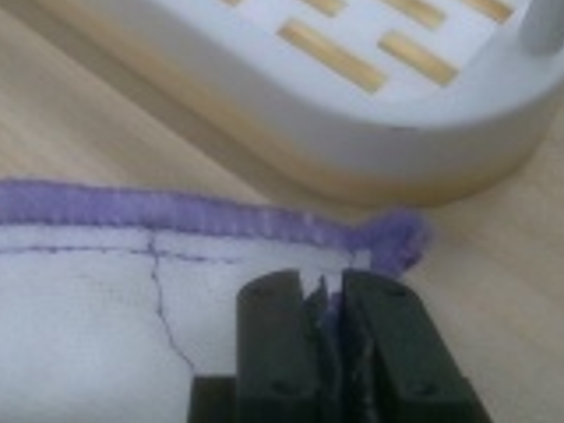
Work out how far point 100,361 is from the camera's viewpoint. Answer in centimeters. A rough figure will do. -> About 10cm.
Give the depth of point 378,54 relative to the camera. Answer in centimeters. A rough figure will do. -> Close to 14cm.
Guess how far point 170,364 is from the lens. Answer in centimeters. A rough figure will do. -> Estimated at 10cm.
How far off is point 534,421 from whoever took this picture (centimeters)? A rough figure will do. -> Point 534,421 sits about 12cm away.
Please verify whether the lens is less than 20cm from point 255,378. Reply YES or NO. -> YES
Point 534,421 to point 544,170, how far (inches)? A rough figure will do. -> ~2in
